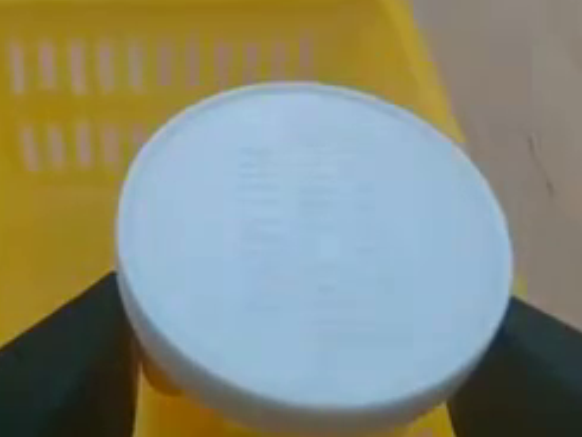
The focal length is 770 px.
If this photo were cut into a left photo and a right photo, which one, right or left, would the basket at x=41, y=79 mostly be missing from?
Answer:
right
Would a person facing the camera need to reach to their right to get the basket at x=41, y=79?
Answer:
yes
